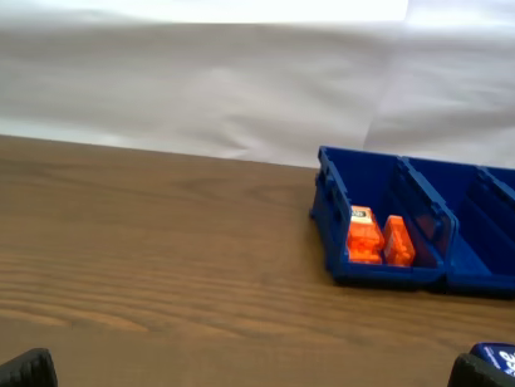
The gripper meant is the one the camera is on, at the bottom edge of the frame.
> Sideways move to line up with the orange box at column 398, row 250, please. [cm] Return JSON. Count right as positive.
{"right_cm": 13.8}
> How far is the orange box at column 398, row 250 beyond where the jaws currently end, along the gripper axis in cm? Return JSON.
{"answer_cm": 29.7}
